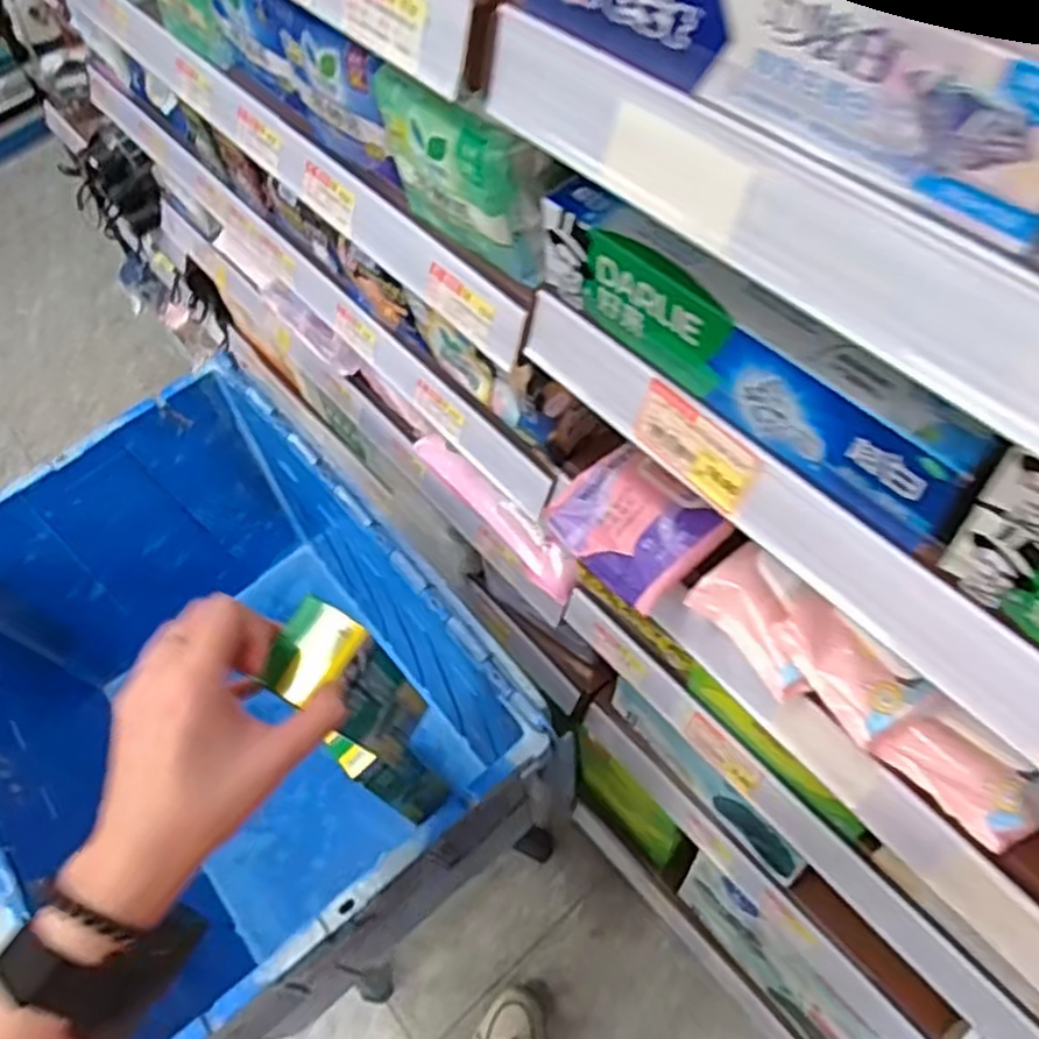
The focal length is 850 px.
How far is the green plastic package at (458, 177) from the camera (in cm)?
47.0
